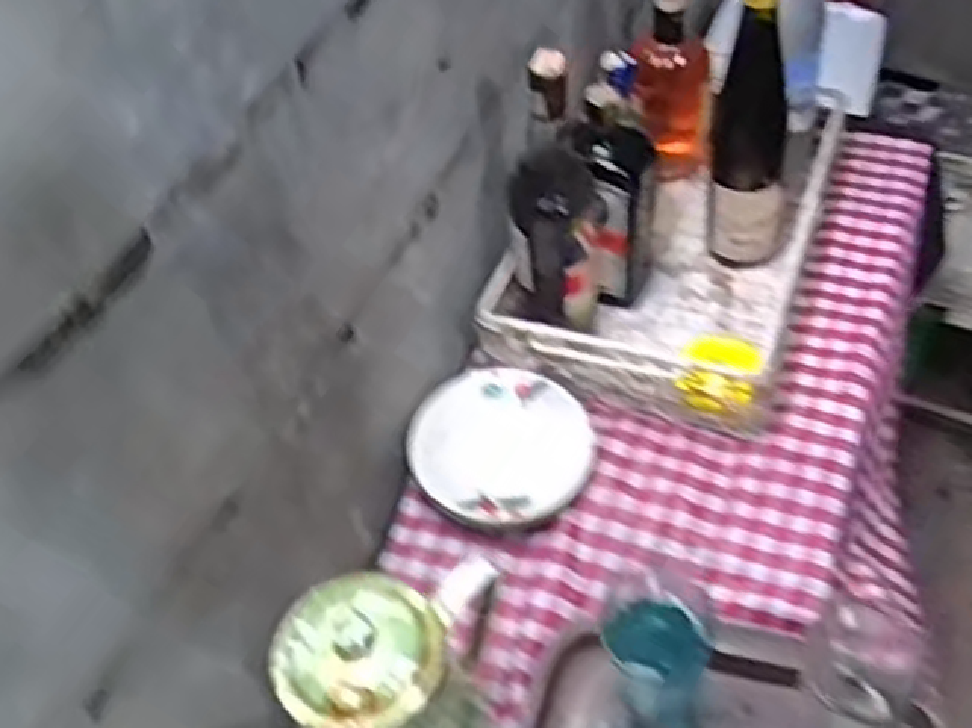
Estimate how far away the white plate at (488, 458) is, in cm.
85.2
